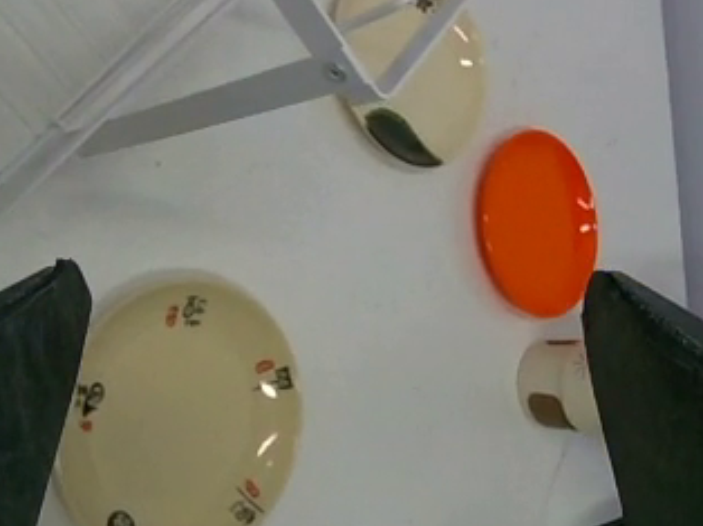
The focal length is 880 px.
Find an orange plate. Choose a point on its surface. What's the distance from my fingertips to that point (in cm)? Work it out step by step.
Where the fingertips would meet: pixel (331, 284), depth ~ 14.9 cm
Orange plate: pixel (536, 218), depth ~ 71.9 cm
Forward = object depth - fingertip depth = 71.9 - 14.9 = 57.0 cm
Right of the fingertips ~ 14.5 cm
Down from the fingertips ~ 1.3 cm
Distance = sqrt(forward**2 + right**2 + down**2) = sqrt(57.0**2 + 14.5**2 + 1.3**2) = 58.8 cm
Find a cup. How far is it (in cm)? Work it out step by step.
Pixel: (556, 388)
Edges: (545, 342), (564, 429)
Apparent span = sqrt((564 - 545)**2 + (429 - 342)**2) = 89 px
Actual span ~ 6.7 cm
Distance = focal length * actual span / apparent span = 880 * 6.7 / 89 = 66.2 cm
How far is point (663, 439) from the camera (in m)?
0.110
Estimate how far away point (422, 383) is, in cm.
61.2
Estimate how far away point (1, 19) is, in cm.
43.6
